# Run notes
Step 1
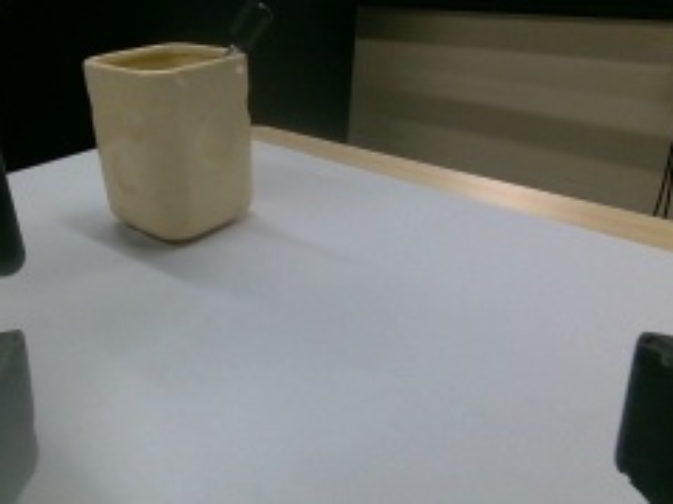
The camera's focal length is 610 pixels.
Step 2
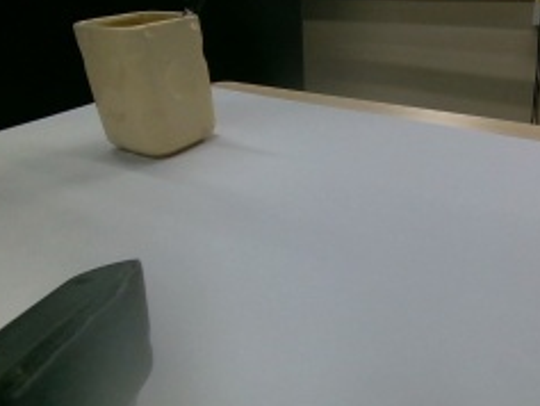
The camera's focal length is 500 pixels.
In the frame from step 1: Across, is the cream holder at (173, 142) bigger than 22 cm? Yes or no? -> no
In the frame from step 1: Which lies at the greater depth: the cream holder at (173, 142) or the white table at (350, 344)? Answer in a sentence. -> Between the cream holder at (173, 142) and the white table at (350, 344), the one lying at greater depth is the cream holder.
